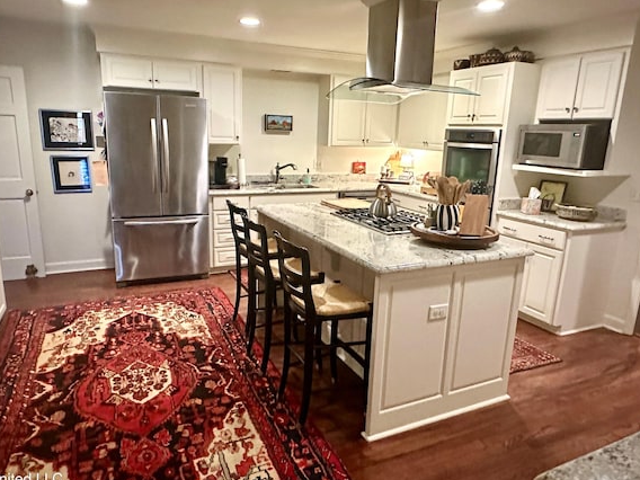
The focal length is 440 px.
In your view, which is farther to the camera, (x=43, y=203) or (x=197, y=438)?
(x=43, y=203)

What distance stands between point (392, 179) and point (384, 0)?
294 centimetres

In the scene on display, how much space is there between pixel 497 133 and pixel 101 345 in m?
3.64

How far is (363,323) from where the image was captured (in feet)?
9.18

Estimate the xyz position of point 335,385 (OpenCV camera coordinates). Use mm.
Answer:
(92, 899, 2724)

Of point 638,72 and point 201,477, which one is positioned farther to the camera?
point 638,72

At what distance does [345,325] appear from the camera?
3.00 metres

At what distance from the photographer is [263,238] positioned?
8.56 feet

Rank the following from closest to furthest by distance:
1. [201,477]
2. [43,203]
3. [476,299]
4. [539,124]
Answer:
1. [201,477]
2. [476,299]
3. [539,124]
4. [43,203]

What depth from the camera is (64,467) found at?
1994mm

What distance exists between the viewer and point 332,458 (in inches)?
83.3

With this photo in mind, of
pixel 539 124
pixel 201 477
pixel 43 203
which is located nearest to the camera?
pixel 201 477

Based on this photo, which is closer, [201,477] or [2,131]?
[201,477]

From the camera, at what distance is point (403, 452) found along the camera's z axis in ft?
7.21

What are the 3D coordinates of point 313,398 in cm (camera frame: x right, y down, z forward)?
(-4, 93, 259)

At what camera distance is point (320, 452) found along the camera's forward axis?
7.04 feet

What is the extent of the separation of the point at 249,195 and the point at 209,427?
112 inches

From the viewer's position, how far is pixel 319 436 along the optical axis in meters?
2.26

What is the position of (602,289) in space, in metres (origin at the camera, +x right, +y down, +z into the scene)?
(2.35, 0.41, 3.71)

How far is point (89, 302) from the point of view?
387 cm

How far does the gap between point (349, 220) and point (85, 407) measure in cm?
192

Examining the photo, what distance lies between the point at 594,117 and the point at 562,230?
90 cm

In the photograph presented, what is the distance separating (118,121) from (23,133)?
41.0 inches
